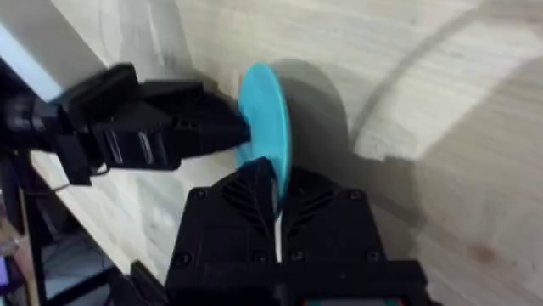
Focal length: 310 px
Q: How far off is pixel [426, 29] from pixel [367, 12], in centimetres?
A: About 3.5 centimetres.
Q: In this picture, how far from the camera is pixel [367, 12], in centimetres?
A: About 18.3 centimetres.
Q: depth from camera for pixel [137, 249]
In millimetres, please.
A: About 454 millimetres.
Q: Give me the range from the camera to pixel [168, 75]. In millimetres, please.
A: About 315 millimetres.
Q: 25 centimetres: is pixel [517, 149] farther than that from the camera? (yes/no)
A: No.
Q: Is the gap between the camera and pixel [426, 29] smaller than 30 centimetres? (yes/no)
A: Yes.
